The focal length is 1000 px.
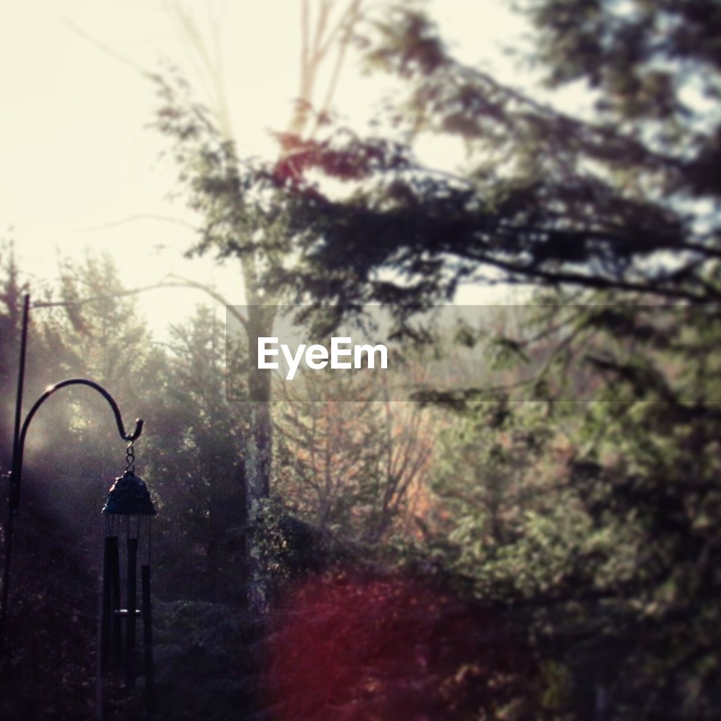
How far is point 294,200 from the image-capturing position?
17.0 ft

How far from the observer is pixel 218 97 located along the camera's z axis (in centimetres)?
724

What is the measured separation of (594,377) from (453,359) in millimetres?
1014

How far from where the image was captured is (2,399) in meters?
9.09

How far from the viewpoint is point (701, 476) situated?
381 centimetres

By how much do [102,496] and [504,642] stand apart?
6730 millimetres

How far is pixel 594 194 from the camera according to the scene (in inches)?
169

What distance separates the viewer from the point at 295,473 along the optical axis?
793 cm

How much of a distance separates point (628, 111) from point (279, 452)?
4945 mm

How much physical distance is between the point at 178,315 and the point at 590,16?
914 centimetres

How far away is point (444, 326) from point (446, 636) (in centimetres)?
158

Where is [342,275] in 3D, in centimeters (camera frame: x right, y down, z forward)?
(-10, -45, 527)

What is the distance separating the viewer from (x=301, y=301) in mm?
5657

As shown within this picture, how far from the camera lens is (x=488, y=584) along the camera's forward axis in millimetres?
4702

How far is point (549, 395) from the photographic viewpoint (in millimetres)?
4700

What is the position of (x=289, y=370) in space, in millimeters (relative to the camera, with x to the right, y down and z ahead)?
(-580, 81, 8210)

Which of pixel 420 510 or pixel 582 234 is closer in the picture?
pixel 582 234

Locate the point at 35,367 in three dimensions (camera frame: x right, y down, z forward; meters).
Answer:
(-3.12, 0.07, 9.62)

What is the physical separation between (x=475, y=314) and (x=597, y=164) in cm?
114

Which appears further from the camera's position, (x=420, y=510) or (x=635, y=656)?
(x=420, y=510)

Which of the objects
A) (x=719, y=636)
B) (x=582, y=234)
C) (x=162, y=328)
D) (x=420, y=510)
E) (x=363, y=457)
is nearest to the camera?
(x=719, y=636)

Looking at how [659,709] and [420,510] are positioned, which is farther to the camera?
[420,510]

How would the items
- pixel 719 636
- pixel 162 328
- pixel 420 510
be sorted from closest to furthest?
1. pixel 719 636
2. pixel 420 510
3. pixel 162 328
